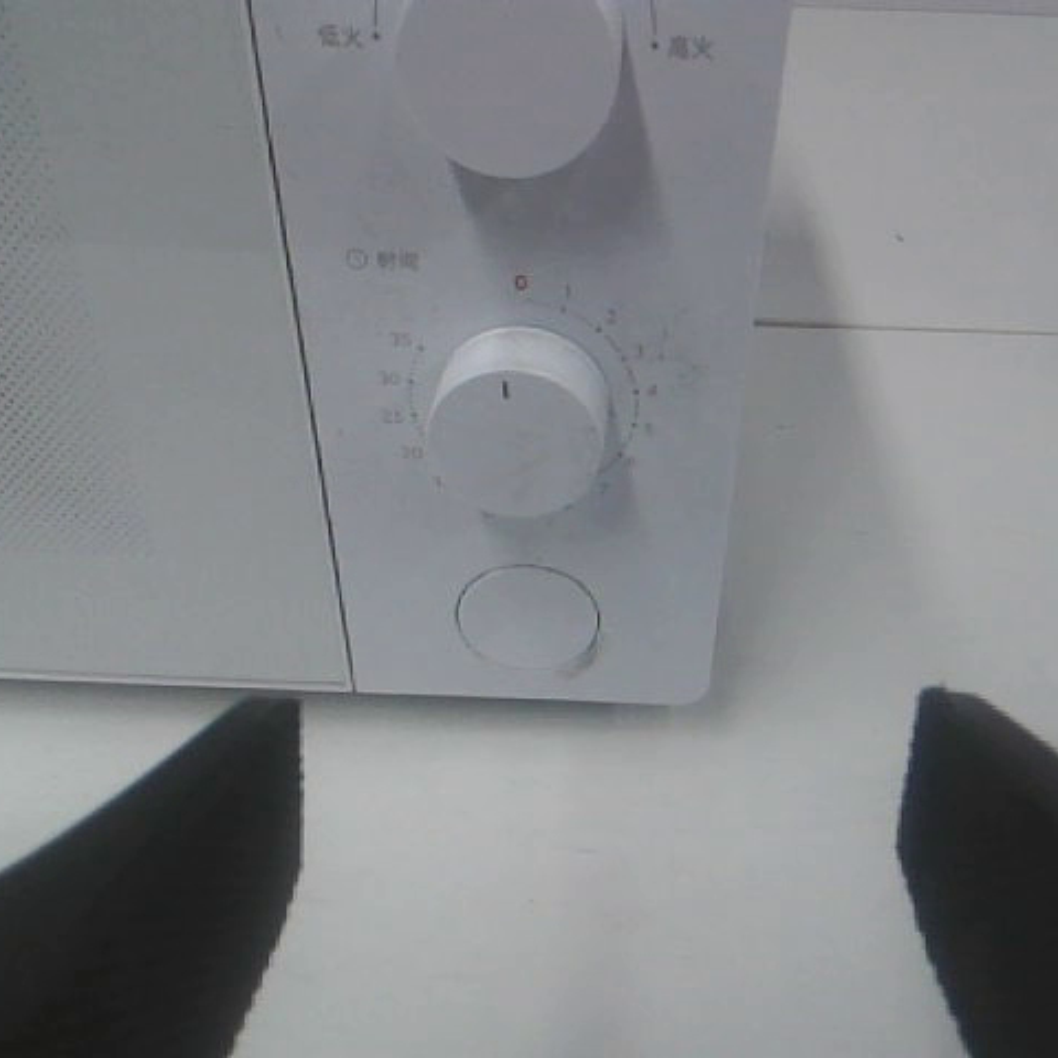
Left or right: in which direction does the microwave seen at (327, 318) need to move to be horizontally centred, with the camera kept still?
right
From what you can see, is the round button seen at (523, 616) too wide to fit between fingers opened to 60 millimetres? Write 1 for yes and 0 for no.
0
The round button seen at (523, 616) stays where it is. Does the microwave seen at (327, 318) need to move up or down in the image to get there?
down
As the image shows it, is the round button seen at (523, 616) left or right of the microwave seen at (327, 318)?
right
